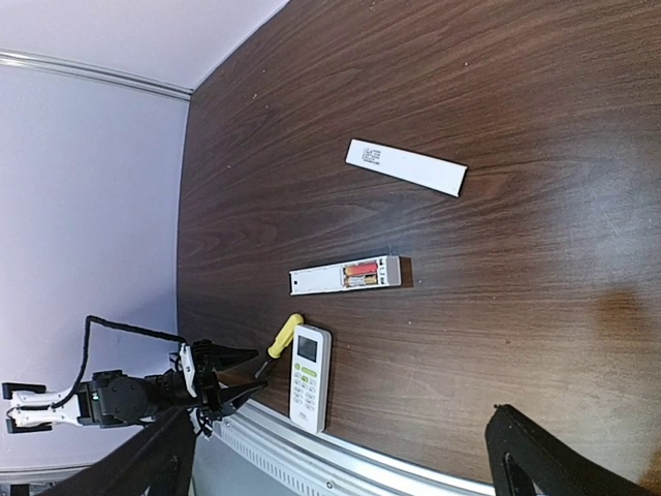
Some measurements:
<question>Camera-to-pixel column 192, row 54 range in millimetres?</question>
<answer>717 mm.</answer>
<question>Depth to pixel column 71, row 376, please. Report lengths in millimetres.</question>
<answer>620 mm.</answer>
<question>Can you tell how far pixel column 83, row 133 is from the camera in millimetres?</question>
<answer>693 mm.</answer>
<question>Which has more distance from the camera: pixel column 328, row 264 or pixel column 196, row 272?</question>
<answer>Pixel column 196, row 272.</answer>
<question>Compare the depth of pixel column 358, row 343 and pixel column 150, row 65; which is closer to the camera?</question>
<answer>Pixel column 358, row 343.</answer>
